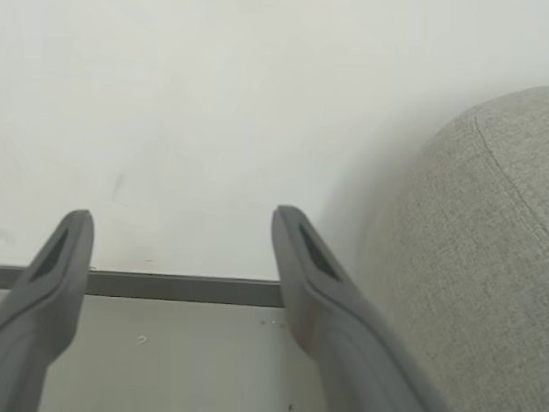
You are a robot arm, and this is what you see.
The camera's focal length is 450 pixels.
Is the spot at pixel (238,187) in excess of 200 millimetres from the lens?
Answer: yes
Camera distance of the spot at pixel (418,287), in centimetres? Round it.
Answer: Along the camera's viewing axis, the spot at pixel (418,287) is 29 centimetres out.
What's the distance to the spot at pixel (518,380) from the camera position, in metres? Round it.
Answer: The distance from the camera to the spot at pixel (518,380) is 0.21 metres.
